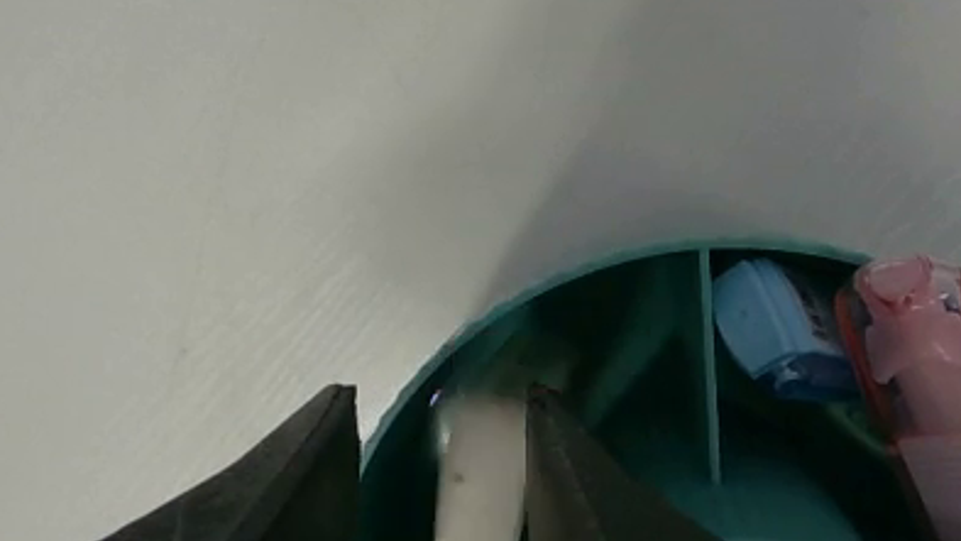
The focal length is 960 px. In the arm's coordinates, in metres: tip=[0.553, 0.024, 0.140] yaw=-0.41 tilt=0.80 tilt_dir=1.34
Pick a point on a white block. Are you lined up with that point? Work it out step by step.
White block: at (480, 481)
Where the gripper would land, going straight down: (473, 378)
Offset right in the image: about 0.002 m
Offset up in the image: about -0.019 m
Image right, in the arm's axes = (cos(yaw), sin(yaw)) = (cos(-0.41), sin(-0.41)) = (0.917, -0.399)
Image up, in the arm's axes = (-sin(yaw), cos(yaw)) = (0.399, 0.917)
Move = offset right * image right + offset up * image up = 0.002 * (0.917, -0.399) + (-0.019) * (0.399, 0.917) = (-0.006, -0.018) m
Target = tip + move = (0.553, 0.024) + (-0.006, -0.018) = (0.547, 0.006) m
Distance to move = sqrt((-0.006)^2 + (-0.018)^2) = 0.019 m
Lined up (within 0.02 m)? 0.019 < 0.02, so yes
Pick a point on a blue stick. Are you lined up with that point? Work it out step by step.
Blue stick: at (778, 329)
Where the gripper would land, going straight down: (473, 378)
Offset right in the image: about 0.053 m
Offset up in the image: about 0.011 m
Image right, in the arm's axes = (cos(yaw), sin(yaw)) = (cos(-0.41), sin(-0.41)) = (0.917, -0.399)
Image up, in the arm's axes = (-sin(yaw), cos(yaw)) = (0.399, 0.917)
Move = offset right * image right + offset up * image up = 0.053 * (0.917, -0.399) + 0.011 * (0.399, 0.917) = (0.053, -0.011) m
Target = tip + move = (0.553, 0.024) + (0.053, -0.011) = (0.606, 0.013) m
Distance to move = sqrt(0.053^2 + (-0.011)^2) = 0.054 m
Lined up (within 0.02 m)? 0.054 >= 0.02, so no
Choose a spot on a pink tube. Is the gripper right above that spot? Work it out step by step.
Pink tube: at (945, 419)
Where the gripper would land, going straight down: (473, 378)
Offset right in the image: about 0.081 m
Offset up in the image: about -0.004 m
Image right, in the arm's axes = (cos(yaw), sin(yaw)) = (cos(-0.41), sin(-0.41)) = (0.917, -0.399)
Image up, in the arm's axes = (-sin(yaw), cos(yaw)) = (0.399, 0.917)
Move = offset right * image right + offset up * image up = 0.081 * (0.917, -0.399) + (-0.004) * (0.399, 0.917) = (0.073, -0.036) m
Target = tip + move = (0.553, 0.024) + (0.073, -0.036) = (0.626, -0.012) m
Distance to move = sqrt(0.073^2 + (-0.036)^2) = 0.081 m
Lined up (within 0.02 m)? 0.081 >= 0.02, so no
